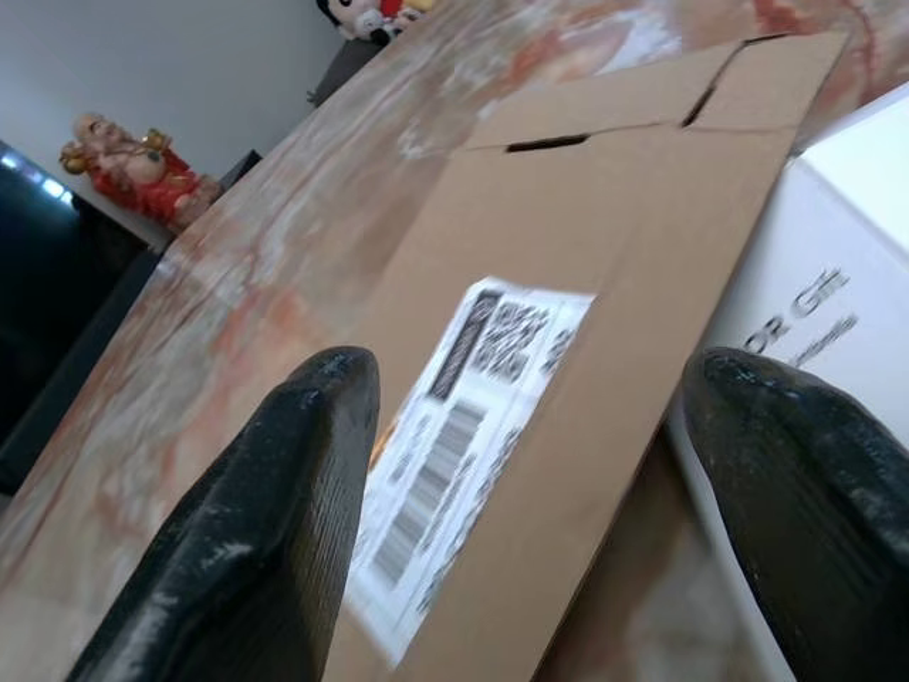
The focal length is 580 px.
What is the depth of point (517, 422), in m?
0.150
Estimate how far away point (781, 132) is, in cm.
13.7
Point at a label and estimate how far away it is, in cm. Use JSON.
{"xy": [469, 414], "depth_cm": 16.4}
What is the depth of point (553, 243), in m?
0.175
